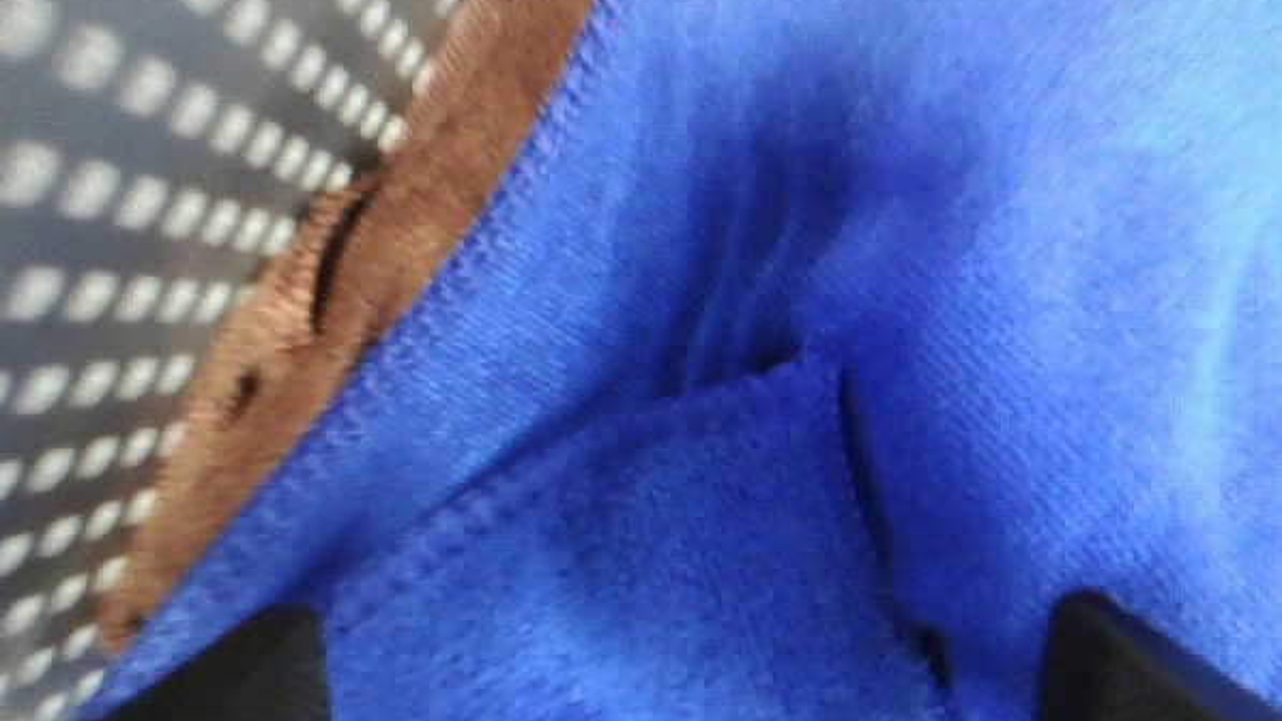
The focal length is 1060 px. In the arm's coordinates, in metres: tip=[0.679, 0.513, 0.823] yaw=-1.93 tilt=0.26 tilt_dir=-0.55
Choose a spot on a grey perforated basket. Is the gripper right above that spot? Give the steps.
Grey perforated basket: at (198, 78)
Where the gripper would land: (679, 663)
Offset right in the image ≈ -0.048 m
Offset up in the image ≈ 0.064 m
Image right, in the arm's axes = (cos(yaw), sin(yaw)) = (cos(-1.93), sin(-1.93)) = (-0.352, -0.936)
Image up, in the arm's axes = (-sin(yaw), cos(yaw)) = (0.936, -0.352)
Move = offset right × image right + offset up × image up = -0.048 × (-0.352, -0.936) + 0.064 × (0.936, -0.352) = (0.077, 0.022) m
Goal = tip + move = (0.679, 0.513) + (0.077, 0.022) = (0.756, 0.535) m
Length of the move = √(0.077² + 0.022²) = 0.080 m
Lined up (within 0.02 m)? 0.080 ≥ 0.02, so no
